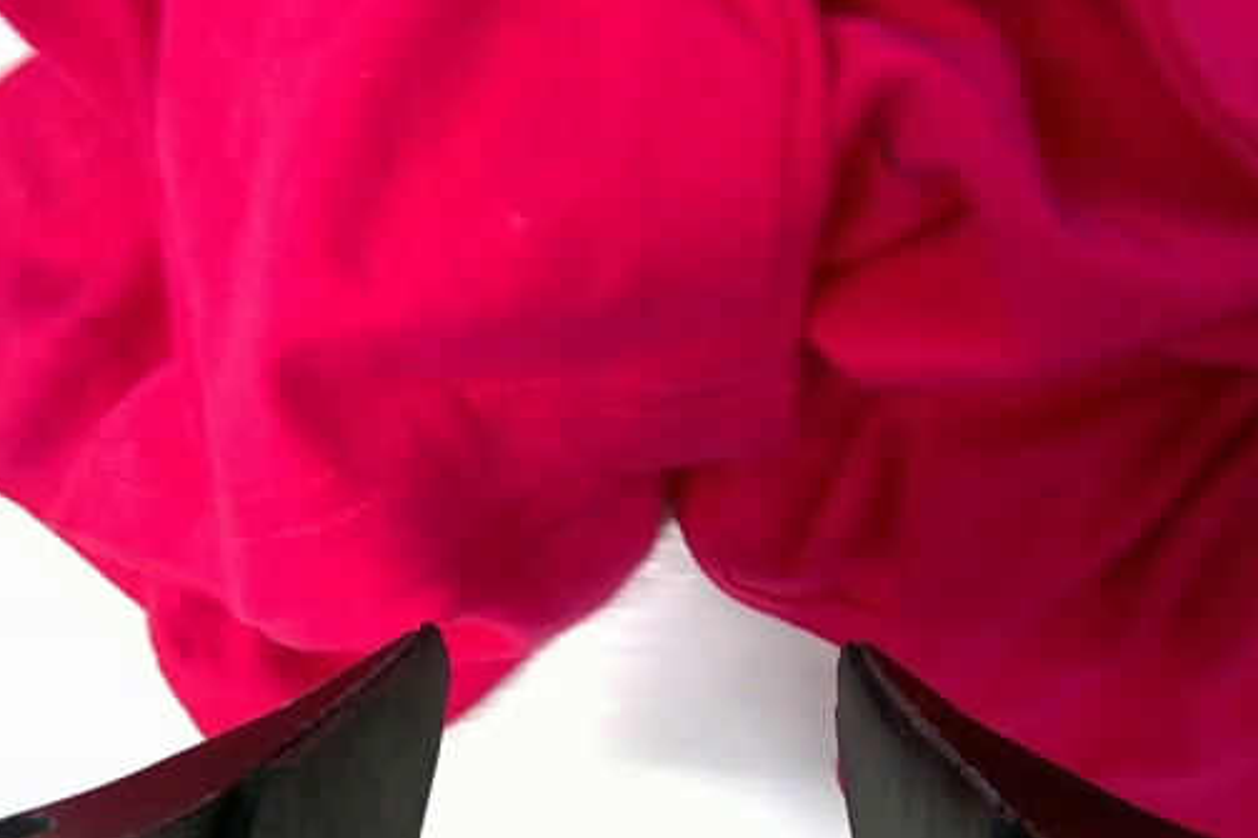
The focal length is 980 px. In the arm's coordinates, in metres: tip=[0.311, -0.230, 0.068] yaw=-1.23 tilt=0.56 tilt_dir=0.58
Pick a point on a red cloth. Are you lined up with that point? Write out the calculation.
Red cloth: at (1016, 288)
Going straight down, the gripper lands at: (684, 555)
Error right in the image: about 0.049 m
Error up in the image: about 0.056 m
Image right, in the arm's axes = (cos(yaw), sin(yaw)) = (cos(-1.23), sin(-1.23)) = (0.334, -0.942)
Image up, in the arm's axes = (-sin(yaw), cos(yaw)) = (0.942, 0.334)
Move = error right * image right + error up * image up = 0.049 * (0.334, -0.942) + 0.056 * (0.942, 0.334) = (0.069, -0.027) m
Target = tip + move = (0.311, -0.230) + (0.069, -0.027) = (0.380, -0.257) m
Distance to move = sqrt(0.069^2 + (-0.027)^2) = 0.074 m
Lined up (within 0.02 m)? 0.074 >= 0.02, so no
